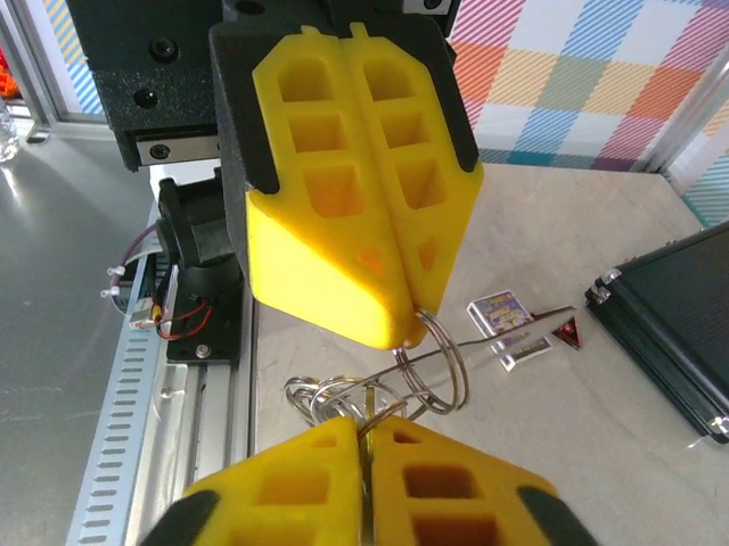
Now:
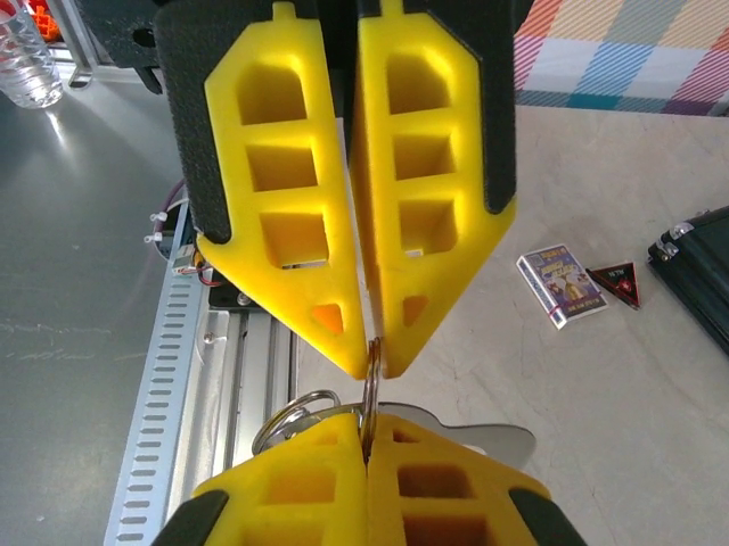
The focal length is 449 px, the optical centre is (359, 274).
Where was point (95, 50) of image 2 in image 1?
[54, 107]
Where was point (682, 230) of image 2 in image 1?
[612, 275]
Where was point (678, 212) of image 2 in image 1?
[609, 258]
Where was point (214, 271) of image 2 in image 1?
[174, 322]
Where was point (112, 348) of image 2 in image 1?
[63, 407]
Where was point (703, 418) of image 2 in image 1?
[643, 450]
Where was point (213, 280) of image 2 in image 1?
[171, 333]
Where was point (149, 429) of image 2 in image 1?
[101, 491]
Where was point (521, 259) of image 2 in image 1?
[470, 306]
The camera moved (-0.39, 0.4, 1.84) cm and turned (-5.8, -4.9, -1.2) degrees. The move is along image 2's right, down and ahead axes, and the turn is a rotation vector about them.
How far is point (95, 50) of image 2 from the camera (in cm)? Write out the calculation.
In image 1: (54, 107)
Lens distortion: small
Corrected for the turn = (54, 107) rotated by (5.8, 4.9, 1.2) degrees = (99, 58)
Disparity in y = 58 - 50 = 8 px, too small to triangulate
Estimated depth ≈ 61.3 cm
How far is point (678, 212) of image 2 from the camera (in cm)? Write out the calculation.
In image 1: (609, 258)
Lens distortion: small
Corrected for the turn = (609, 258) rotated by (5.8, 4.9, 1.2) degrees = (665, 216)
Disparity in x = 665 - 678 = -13 px
Pixels from centre = 665 - 359 = 306 px
Depth = (focal length · move right - pixels from centre · move ahead) / disparity = (449 · (-0.39) - 306 · 1.84) / (-13) = (-175.11 - 563.04) / (-13) = -738.15 / (-13) = 56.8 cm
